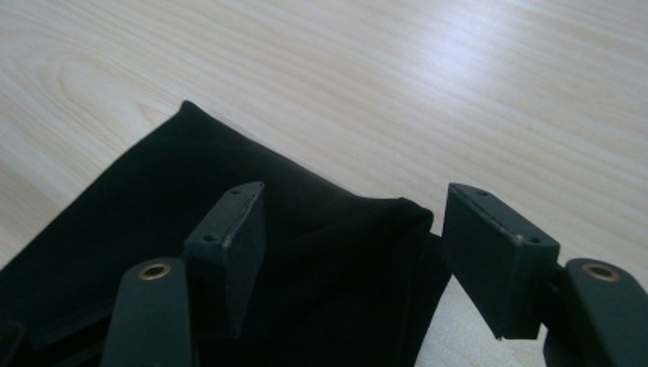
1. From where this photo was taken, how far away is the spot at (555, 303)?
[a] 6.5 centimetres
[b] 12.9 centimetres
a
2. Distance, the spot at (408, 323) to the spot at (555, 303)?
[a] 8.2 centimetres
[b] 4.9 centimetres
a
3. Distance of the spot at (179, 305) relative to the spot at (526, 45)?
[a] 13.2 centimetres
[b] 6.6 centimetres
[c] 53.4 centimetres
[d] 26.6 centimetres
d
4. How far into the scene is the spot at (281, 347), counting from the camera?
[a] 42.0 centimetres
[b] 7.8 centimetres
[c] 13.6 centimetres
[d] 23.9 centimetres
c
5. How far away does the spot at (526, 45) sit from the point where this was shot?
[a] 5.5 centimetres
[b] 22.8 centimetres
[c] 46.2 centimetres
[d] 11.2 centimetres
b
6. Check whether the distance from the camera to the spot at (329, 305) is below 22 centimetres.
[a] Yes
[b] No
a
